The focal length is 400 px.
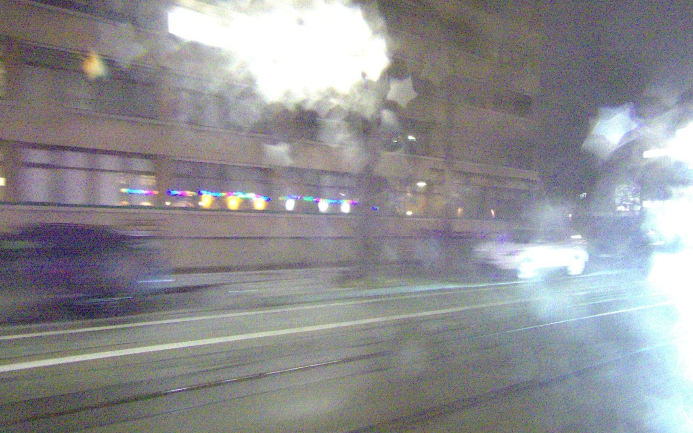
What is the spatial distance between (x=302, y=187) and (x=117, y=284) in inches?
687

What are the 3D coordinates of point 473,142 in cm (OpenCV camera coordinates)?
(995, -557, 3093)

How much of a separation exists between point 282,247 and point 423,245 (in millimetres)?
6195

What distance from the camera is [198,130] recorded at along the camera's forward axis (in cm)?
2077

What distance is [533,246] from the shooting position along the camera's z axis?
12.5 metres

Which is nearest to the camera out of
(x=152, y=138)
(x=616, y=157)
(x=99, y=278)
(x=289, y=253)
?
(x=99, y=278)

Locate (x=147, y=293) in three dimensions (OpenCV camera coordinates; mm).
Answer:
(-3655, 1368, 7399)

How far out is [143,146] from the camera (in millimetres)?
19524

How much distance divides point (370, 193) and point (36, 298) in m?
6.94

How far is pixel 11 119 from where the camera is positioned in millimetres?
17134

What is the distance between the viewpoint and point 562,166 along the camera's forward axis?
56.8 ft

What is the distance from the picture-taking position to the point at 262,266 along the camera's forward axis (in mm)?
12933

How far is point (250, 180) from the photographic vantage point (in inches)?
880

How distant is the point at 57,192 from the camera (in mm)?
18186

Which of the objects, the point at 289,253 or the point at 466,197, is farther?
the point at 466,197

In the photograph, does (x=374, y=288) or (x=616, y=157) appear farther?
(x=616, y=157)

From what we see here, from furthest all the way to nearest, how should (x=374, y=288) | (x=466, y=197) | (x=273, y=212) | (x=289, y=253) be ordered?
(x=466, y=197) → (x=273, y=212) → (x=289, y=253) → (x=374, y=288)

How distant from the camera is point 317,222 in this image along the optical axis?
24035 millimetres

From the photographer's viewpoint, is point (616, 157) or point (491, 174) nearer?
point (616, 157)

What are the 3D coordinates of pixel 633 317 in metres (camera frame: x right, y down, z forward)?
(4.83, 1.63, 6.55)

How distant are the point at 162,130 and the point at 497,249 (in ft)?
54.4

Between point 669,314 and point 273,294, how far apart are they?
7.39 metres

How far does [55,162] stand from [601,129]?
924 inches
